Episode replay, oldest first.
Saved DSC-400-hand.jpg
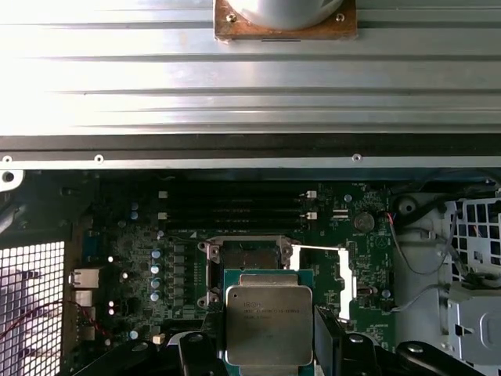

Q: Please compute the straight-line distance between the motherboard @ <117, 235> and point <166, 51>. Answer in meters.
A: 0.208
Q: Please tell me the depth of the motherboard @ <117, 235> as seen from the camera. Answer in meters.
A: 0.309
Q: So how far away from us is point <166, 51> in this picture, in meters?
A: 0.346
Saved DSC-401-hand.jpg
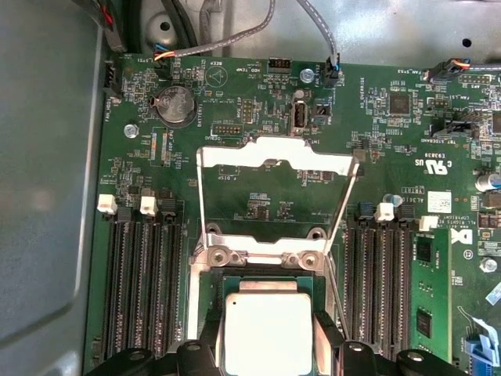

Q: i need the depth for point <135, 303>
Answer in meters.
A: 0.159
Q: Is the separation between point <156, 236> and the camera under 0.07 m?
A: No.
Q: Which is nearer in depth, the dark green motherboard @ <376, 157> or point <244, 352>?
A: point <244, 352>
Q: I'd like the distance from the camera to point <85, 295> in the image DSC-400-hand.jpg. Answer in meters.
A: 0.277
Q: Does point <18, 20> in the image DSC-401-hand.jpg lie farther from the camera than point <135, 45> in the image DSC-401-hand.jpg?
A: No.
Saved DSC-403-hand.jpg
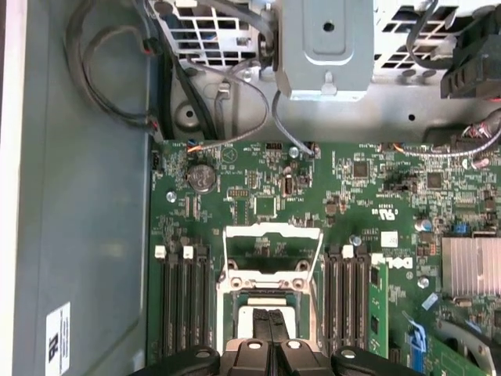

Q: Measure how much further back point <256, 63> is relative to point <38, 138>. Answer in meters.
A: 0.114
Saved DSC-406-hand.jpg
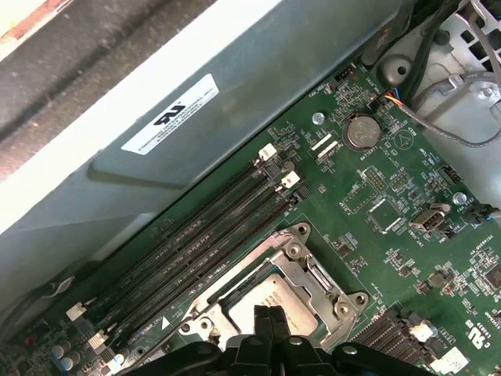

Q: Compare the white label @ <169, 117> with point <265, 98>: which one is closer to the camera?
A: white label @ <169, 117>
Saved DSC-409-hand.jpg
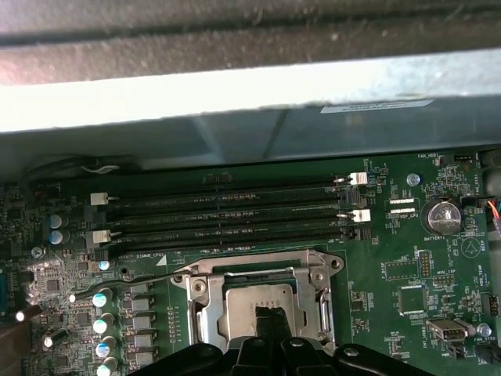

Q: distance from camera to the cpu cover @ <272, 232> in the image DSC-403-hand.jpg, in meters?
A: 0.236
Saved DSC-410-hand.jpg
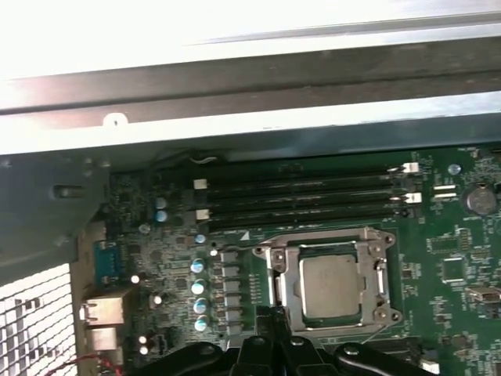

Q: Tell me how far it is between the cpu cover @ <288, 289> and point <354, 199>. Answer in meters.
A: 0.079
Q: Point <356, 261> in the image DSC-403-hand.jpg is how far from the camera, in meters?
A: 0.230
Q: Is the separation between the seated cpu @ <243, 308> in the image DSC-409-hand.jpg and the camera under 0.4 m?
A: Yes.
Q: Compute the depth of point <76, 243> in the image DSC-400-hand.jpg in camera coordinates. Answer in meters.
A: 0.286
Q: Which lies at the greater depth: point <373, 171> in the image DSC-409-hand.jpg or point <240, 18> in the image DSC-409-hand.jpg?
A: point <373, 171> in the image DSC-409-hand.jpg
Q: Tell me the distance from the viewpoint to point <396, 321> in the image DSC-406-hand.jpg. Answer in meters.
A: 0.183
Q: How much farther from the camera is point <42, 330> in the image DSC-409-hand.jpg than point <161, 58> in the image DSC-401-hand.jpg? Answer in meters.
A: 0.028
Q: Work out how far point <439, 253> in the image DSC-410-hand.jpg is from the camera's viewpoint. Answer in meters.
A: 0.222
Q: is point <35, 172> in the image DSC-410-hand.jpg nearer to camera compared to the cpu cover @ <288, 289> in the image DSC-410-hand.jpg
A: Yes.
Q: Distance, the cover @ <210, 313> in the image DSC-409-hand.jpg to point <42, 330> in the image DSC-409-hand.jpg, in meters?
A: 0.102
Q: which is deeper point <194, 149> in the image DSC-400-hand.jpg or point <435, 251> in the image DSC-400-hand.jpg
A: point <435, 251> in the image DSC-400-hand.jpg
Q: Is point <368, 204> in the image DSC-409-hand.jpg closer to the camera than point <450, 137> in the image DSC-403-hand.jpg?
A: Yes.
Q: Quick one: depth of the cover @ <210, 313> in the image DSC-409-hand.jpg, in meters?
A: 0.175
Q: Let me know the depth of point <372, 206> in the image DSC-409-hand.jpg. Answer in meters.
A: 0.187
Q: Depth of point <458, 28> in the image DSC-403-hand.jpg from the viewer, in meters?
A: 0.192
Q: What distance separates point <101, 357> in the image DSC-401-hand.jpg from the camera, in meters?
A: 0.157
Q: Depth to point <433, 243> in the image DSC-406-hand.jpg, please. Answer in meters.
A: 0.191
